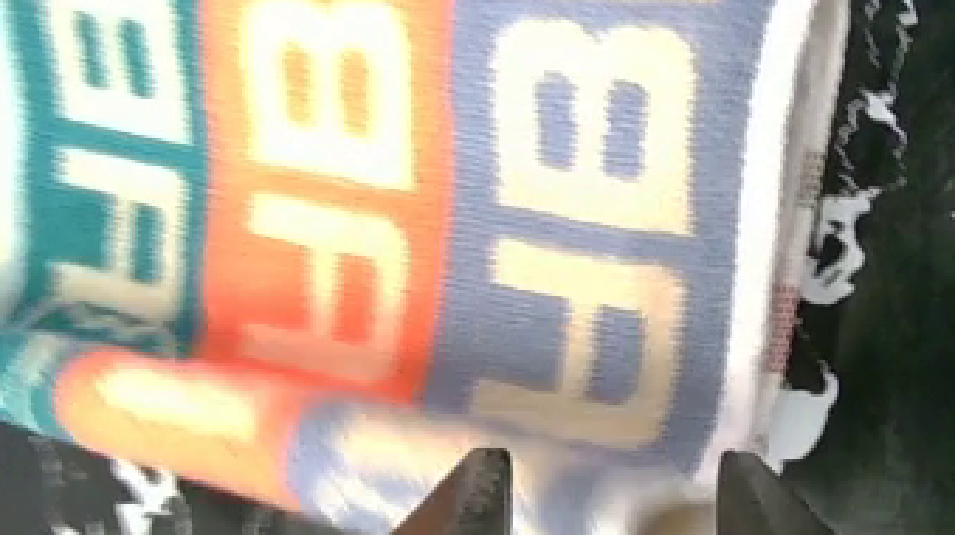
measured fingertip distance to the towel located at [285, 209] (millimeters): 118
